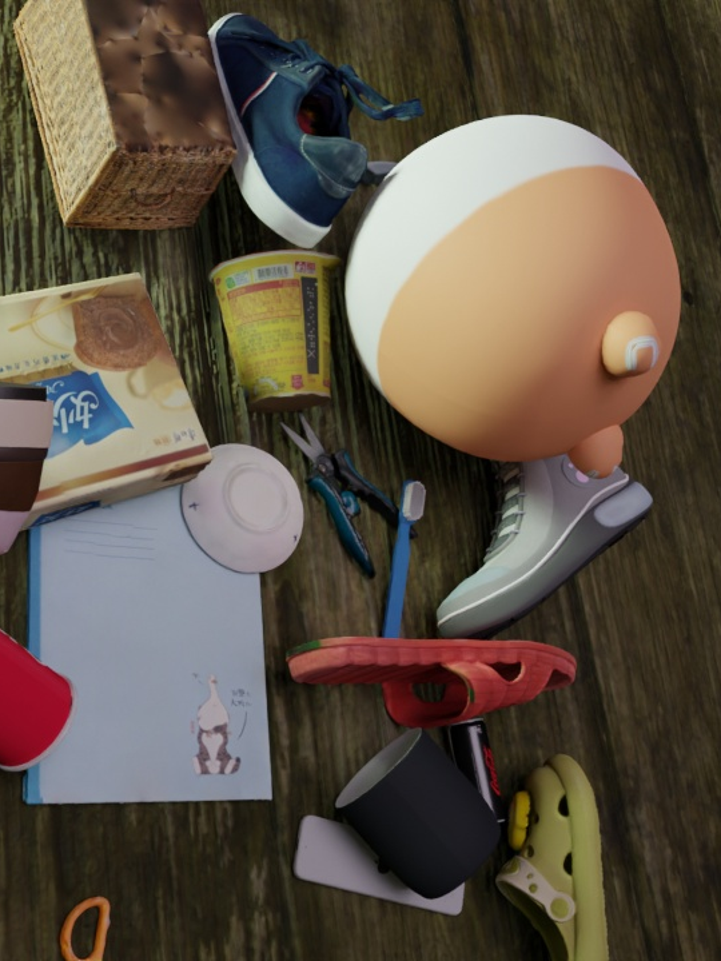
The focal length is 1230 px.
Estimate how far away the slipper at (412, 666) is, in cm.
92.9
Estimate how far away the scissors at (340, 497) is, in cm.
99.8
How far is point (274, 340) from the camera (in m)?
0.924
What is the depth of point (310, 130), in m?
0.938
